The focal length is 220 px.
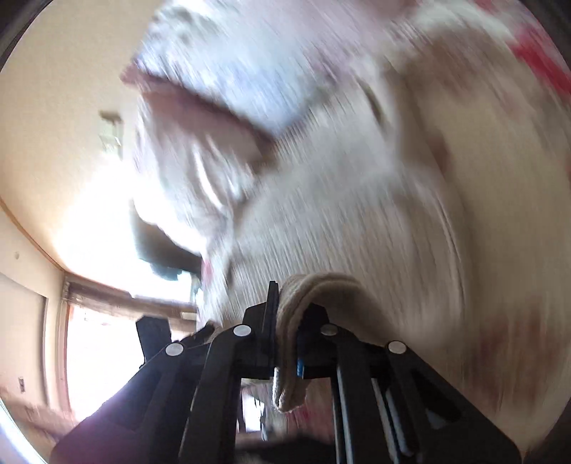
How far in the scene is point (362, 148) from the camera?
0.223 meters

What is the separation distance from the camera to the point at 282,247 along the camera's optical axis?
348 mm

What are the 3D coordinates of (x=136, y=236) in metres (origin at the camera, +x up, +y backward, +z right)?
(-0.016, -0.988, -0.784)

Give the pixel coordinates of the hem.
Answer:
(321, 286)

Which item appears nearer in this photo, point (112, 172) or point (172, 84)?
point (172, 84)

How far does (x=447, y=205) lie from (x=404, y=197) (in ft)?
0.141

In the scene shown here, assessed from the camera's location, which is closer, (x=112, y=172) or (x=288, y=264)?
(x=288, y=264)

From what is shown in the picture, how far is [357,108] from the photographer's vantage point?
234mm

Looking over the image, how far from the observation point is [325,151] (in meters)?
0.295

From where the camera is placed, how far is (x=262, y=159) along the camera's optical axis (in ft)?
1.396

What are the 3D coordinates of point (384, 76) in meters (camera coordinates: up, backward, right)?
(0.188, -0.193, 0.122)

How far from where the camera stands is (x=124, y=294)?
2476 mm

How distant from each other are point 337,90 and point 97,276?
3.541m

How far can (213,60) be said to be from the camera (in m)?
0.249

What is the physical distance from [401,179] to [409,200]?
0.070ft

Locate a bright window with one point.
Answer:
[100,343]

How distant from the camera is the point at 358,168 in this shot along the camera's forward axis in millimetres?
227

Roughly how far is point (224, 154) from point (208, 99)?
0.116m
